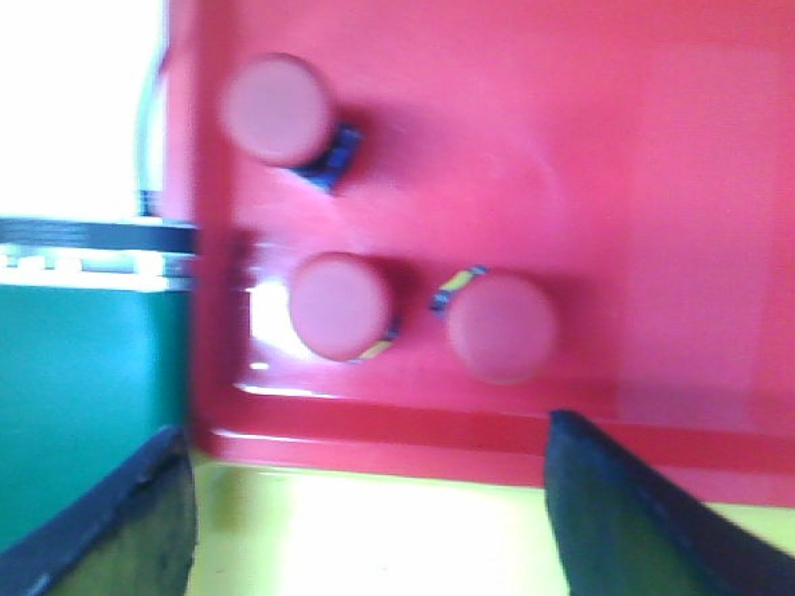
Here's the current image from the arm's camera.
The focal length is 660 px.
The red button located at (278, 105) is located 14.6cm from the end effector's fingertips.
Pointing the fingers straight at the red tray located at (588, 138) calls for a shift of 9.6cm to the right and 3.1cm up.
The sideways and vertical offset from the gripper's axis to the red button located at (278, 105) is 3.2cm to the left and 5.1cm up.
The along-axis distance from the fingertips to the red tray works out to 20.2cm.
